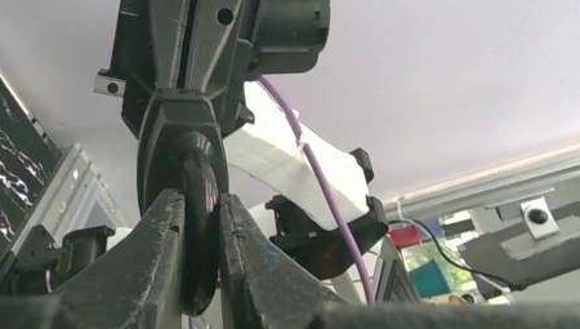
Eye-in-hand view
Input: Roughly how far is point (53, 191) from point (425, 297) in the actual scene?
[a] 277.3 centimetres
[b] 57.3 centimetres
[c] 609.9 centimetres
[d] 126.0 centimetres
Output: a
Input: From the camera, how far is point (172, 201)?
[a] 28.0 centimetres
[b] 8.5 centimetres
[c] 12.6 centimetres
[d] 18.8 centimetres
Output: c
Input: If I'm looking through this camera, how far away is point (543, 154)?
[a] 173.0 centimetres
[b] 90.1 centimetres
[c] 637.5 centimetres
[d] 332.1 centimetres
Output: b
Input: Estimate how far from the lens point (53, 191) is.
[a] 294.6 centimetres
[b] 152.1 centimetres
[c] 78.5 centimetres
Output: c
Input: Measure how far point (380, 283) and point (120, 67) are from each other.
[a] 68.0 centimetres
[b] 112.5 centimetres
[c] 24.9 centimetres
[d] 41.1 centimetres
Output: a
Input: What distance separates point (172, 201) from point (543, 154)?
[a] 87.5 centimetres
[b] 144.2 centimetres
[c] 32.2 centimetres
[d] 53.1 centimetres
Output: a
